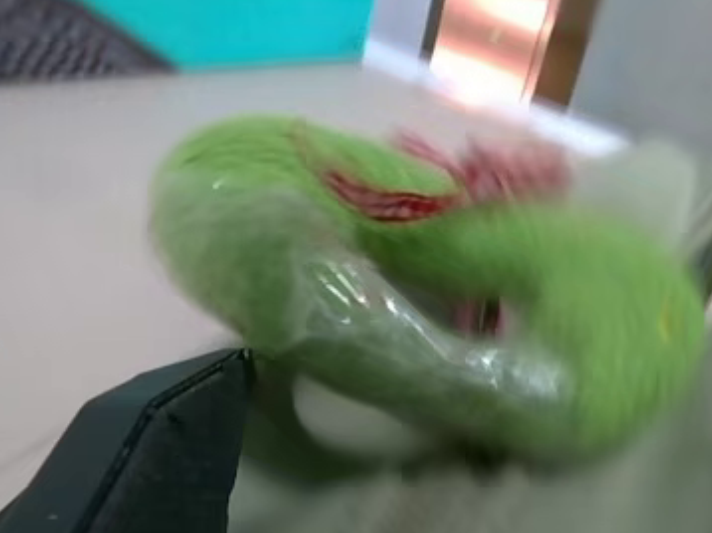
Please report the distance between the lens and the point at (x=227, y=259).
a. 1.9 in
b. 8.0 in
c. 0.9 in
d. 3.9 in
d. 3.9 in
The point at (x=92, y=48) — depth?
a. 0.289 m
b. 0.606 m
b. 0.606 m
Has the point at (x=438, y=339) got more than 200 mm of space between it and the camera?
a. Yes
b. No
b. No
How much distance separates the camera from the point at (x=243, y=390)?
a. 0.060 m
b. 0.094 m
b. 0.094 m
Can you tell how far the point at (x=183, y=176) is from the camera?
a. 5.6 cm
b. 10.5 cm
b. 10.5 cm
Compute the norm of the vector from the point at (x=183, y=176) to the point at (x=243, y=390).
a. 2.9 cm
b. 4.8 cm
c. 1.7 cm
a. 2.9 cm
